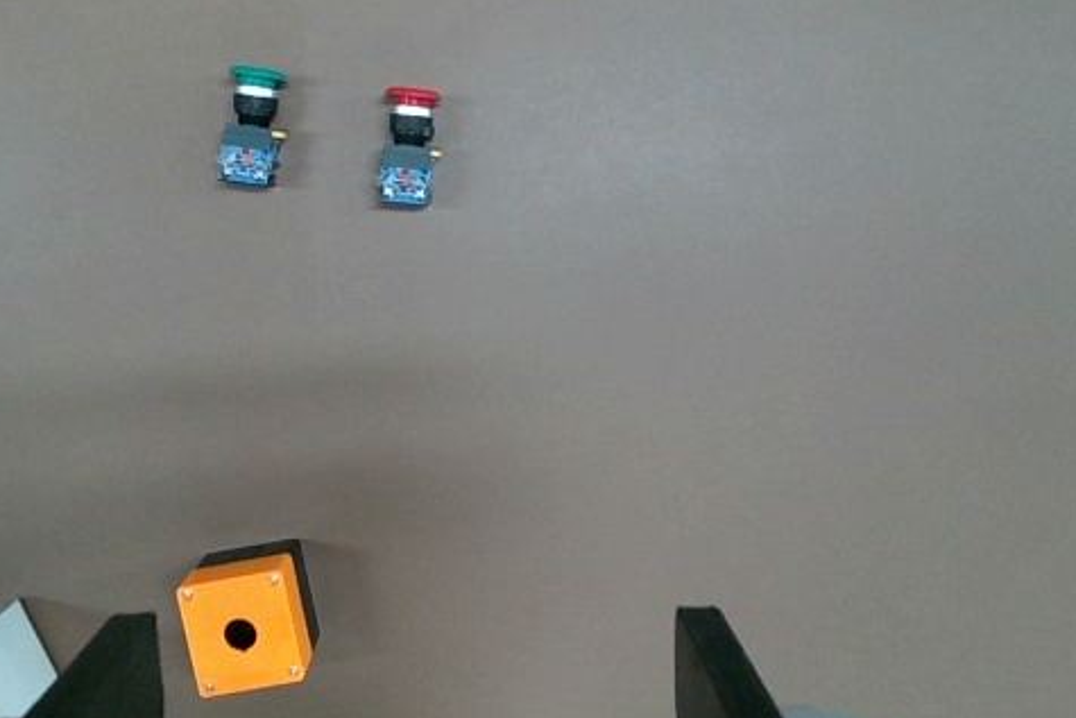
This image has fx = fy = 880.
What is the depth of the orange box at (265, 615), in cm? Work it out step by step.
Actual size ~ 8.2 cm
Edge pixels: (186, 632), (310, 607)
Size in pixels = sqrt((310 - 186)**2 + (632 - 607)**2) = 126 px
Depth = focal length * actual size / size in pixels = 880 * 8.2 / 126 = 57.3 cm
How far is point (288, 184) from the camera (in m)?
0.615
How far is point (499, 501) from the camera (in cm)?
63.7
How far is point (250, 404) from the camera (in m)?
0.630
